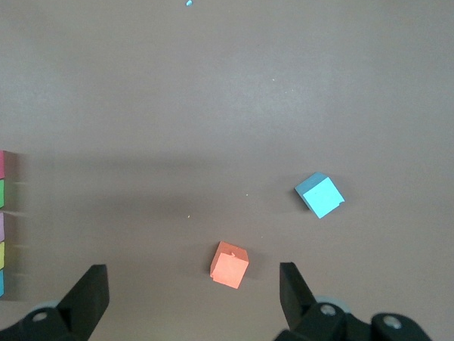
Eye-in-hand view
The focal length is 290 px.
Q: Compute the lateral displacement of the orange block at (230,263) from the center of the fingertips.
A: right by 0.046 metres
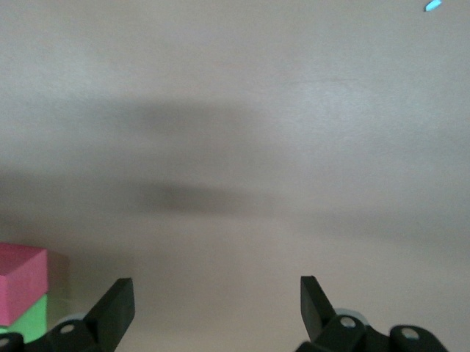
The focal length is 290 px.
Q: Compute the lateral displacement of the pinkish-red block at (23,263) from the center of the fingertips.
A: left by 0.222 metres
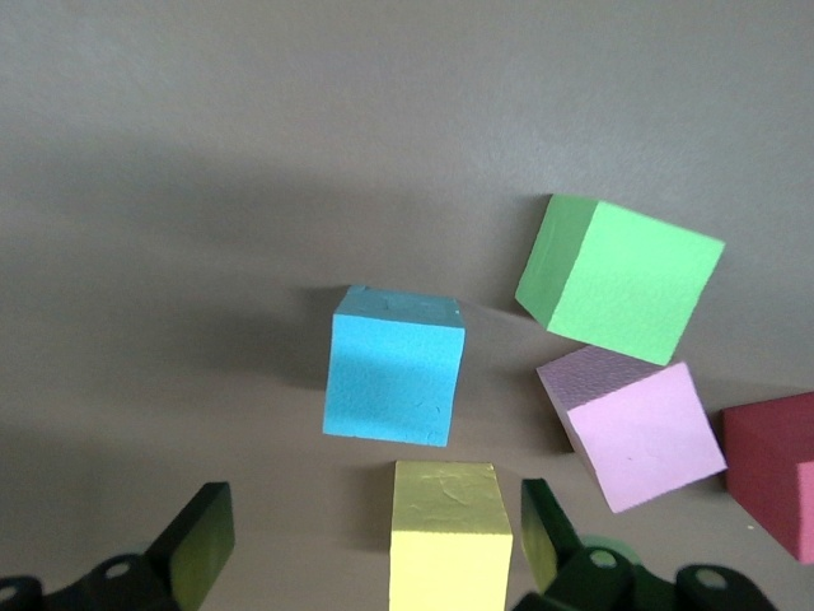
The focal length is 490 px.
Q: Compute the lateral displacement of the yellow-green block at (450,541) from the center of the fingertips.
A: right by 0.032 metres
